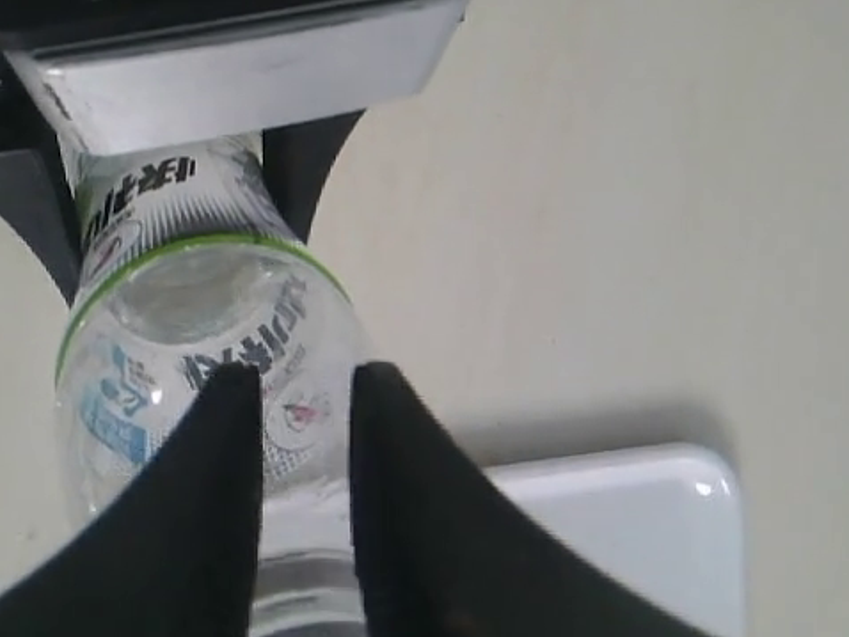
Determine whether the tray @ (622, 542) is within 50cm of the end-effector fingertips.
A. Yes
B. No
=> A.
